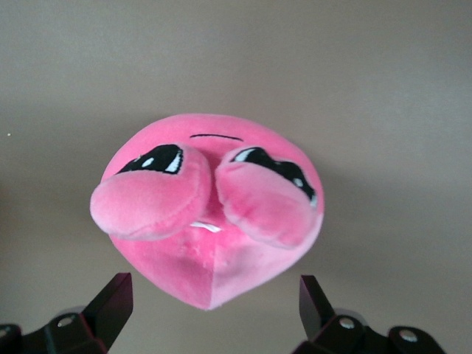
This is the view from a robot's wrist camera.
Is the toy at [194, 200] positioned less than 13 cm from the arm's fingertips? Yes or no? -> Yes.
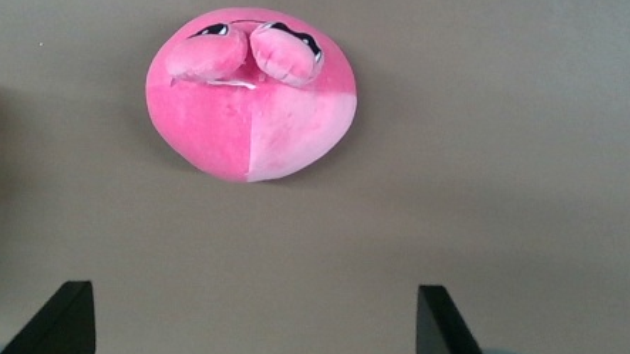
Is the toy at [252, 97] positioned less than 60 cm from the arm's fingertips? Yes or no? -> Yes.
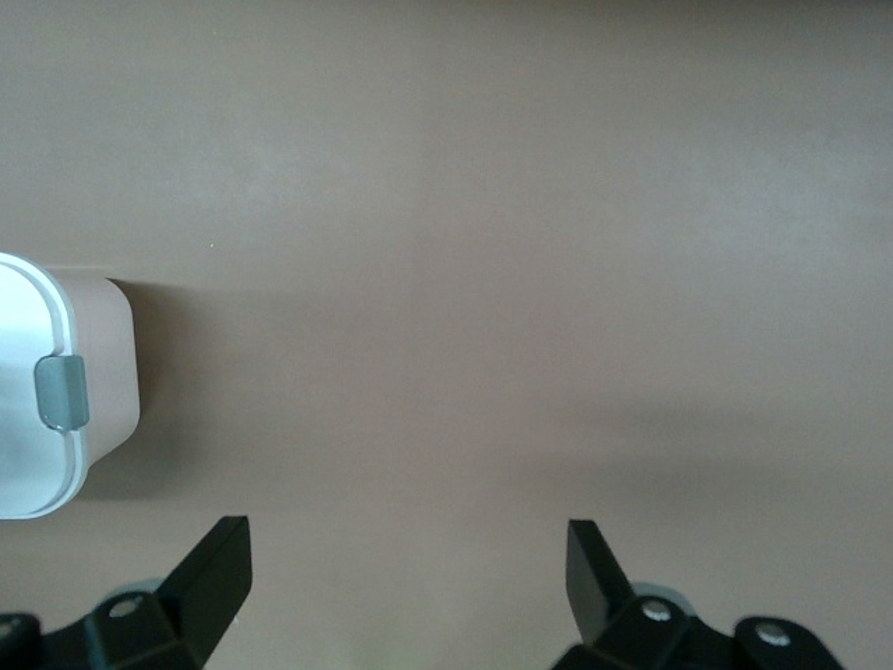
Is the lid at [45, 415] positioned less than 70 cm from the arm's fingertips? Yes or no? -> Yes.
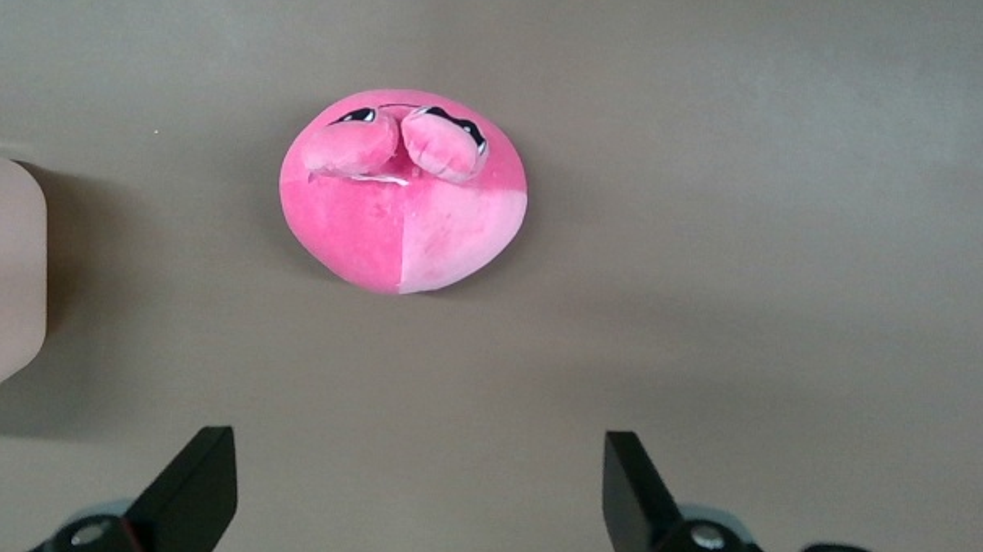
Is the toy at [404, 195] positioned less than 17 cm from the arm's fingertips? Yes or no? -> No.
